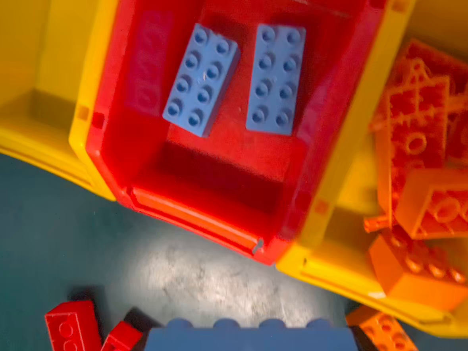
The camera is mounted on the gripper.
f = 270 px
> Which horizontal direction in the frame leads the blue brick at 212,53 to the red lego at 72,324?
left
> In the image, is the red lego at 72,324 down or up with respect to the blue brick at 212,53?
down
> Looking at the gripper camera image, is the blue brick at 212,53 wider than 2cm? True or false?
true
